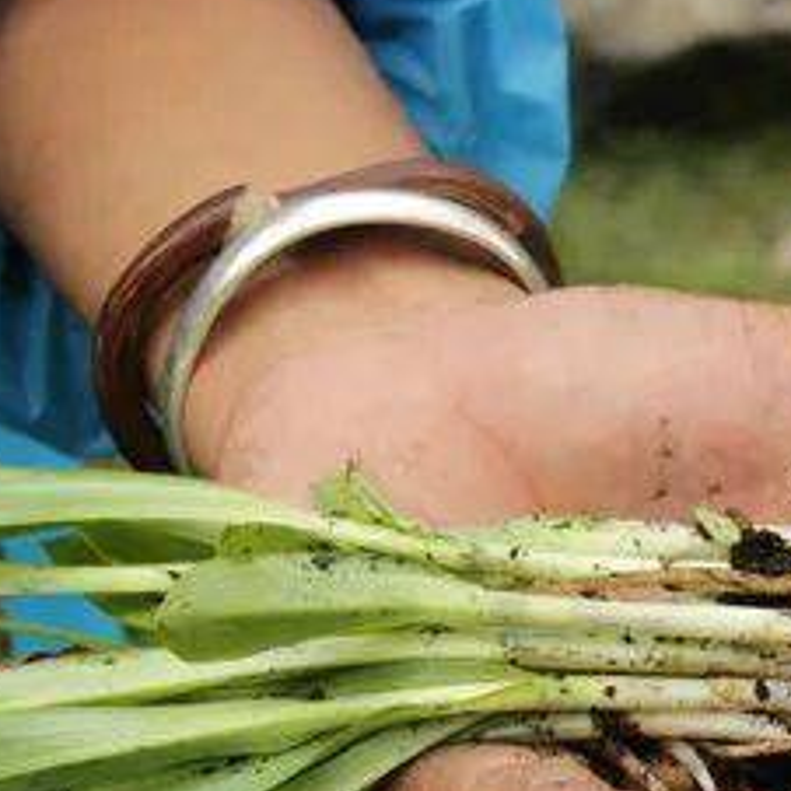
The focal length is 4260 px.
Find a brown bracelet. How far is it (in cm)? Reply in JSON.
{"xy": [211, 236], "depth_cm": 78.7}
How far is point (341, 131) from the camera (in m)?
0.810
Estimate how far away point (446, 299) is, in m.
0.803
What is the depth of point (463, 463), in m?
0.792
